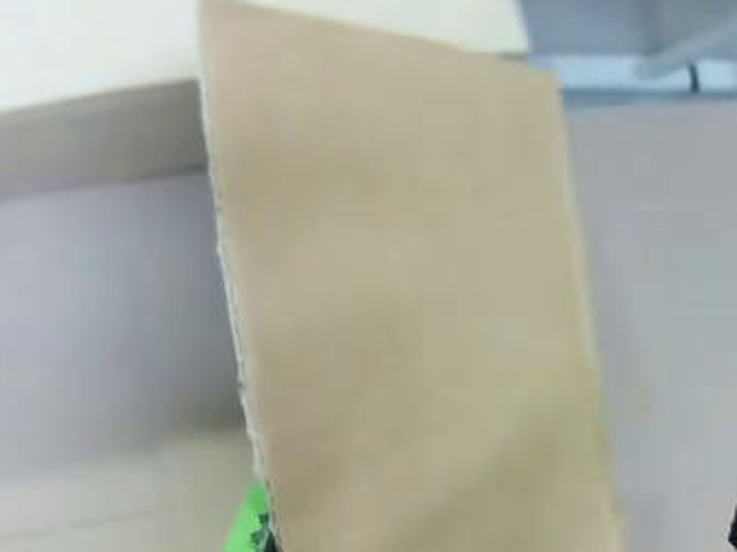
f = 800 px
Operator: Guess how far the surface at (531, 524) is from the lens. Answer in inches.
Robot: 7.0 in
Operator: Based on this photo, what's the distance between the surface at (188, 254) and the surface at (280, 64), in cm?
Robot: 17.5 cm
